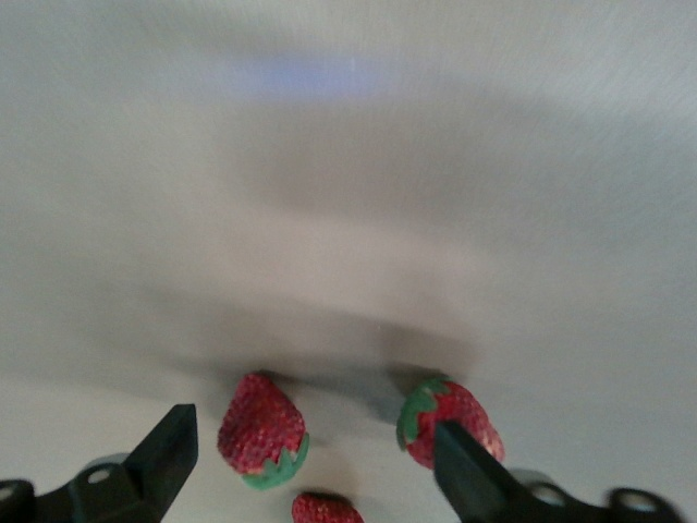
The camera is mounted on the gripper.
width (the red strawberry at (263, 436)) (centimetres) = 3.2
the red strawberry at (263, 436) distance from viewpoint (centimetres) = 13.9
